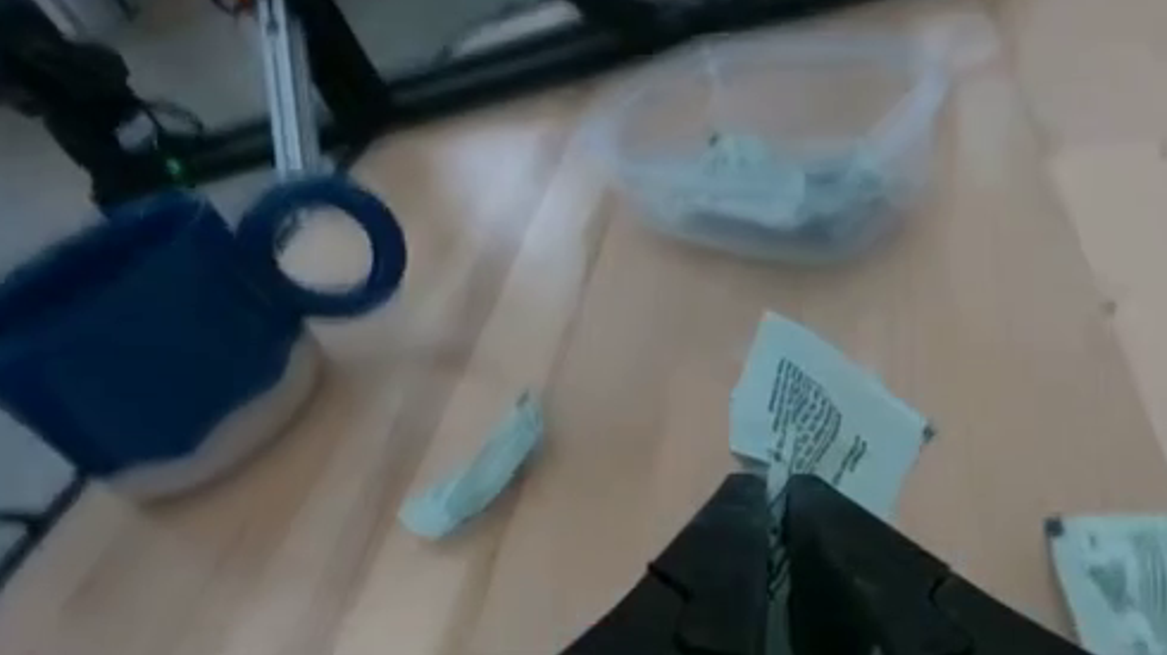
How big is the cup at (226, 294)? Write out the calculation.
Physical size: about 14.8 cm
Edge pixels: (36, 432), (366, 193)
Size in the image = sqrt((366 - 36)^2 + (432 - 193)^2) = 407 px
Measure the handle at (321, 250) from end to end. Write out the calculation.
Physical size: about 5.6 cm
Edge pixels: (282, 290), (374, 198)
Size in the image = sqrt((374 - 282)^2 + (290 - 198)^2) = 130 px
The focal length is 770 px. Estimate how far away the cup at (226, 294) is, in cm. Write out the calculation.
Distance = focal length * physical size / size in the image = 770 * 14.8 / 407 = 28.0 cm
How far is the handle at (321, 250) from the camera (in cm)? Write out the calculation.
Distance = focal length * physical size / size in the image = 770 * 5.6 / 130 = 33.2 cm
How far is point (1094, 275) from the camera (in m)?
0.244
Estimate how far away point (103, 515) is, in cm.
32.0
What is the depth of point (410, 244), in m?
0.417
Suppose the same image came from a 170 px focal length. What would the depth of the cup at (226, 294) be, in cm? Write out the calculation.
Distance = focal length * physical size / size in the image = 170 * 14.8 / 407 = 6.2 cm
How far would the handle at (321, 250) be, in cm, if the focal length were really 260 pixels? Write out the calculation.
Distance = focal length * physical size / size in the image = 260 * 5.6 / 130 = 11.2 cm
